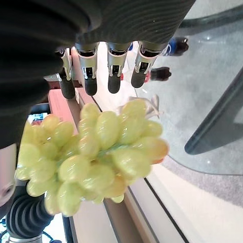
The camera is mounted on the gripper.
> Please compare pixel (148, 166) and pixel (213, 24) and say which is nearer to the camera. Tell me briefly.
Checking pixel (148, 166) against pixel (213, 24), the one with less depth is pixel (148, 166).
> Any idea how far pixel (54, 27) is from pixel (148, 166)? Tell me briefly.
From pixel (54, 27) to pixel (148, 166) it is 3.1in.
> Which is the far one, pixel (54, 27) or pixel (116, 82)? Tell me briefly.
Measured from the camera, the farther of pixel (54, 27) and pixel (116, 82) is pixel (116, 82).
> From the camera's point of view, is pixel (240, 160) or pixel (7, 136) farther away? Tell me briefly.
Ranking pixel (7, 136) and pixel (240, 160) by depth, the farther comes out as pixel (240, 160).
